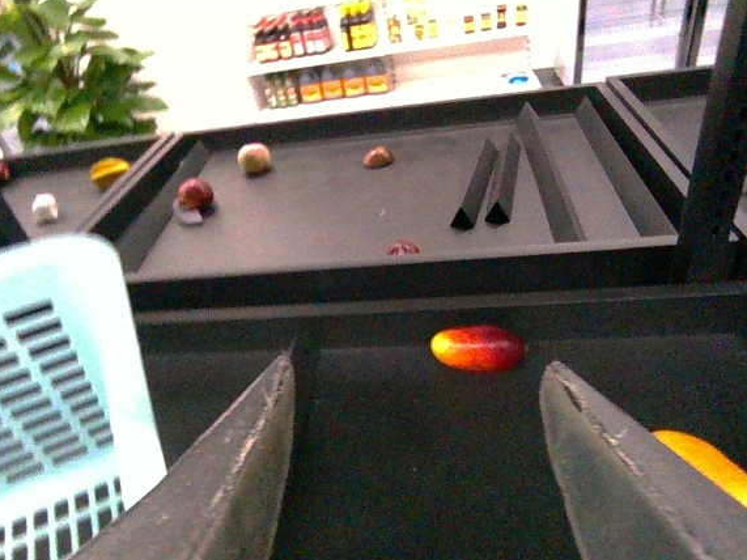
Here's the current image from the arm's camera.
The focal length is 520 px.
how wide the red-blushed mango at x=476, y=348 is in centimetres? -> 6.2
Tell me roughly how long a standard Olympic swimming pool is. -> A standard Olympic swimming pool is 50 metres long.
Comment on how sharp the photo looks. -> Rather soft and grainy
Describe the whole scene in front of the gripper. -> The gripper is reaching over dark display bins with a few scattered fruit-like items, including a red and yellow oblong one between its fingers. A pale slatted basket stands on the left. Behind the bins are a leafy plant and white shelves stocked with bottles.
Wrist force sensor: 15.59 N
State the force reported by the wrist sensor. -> 15.59 N
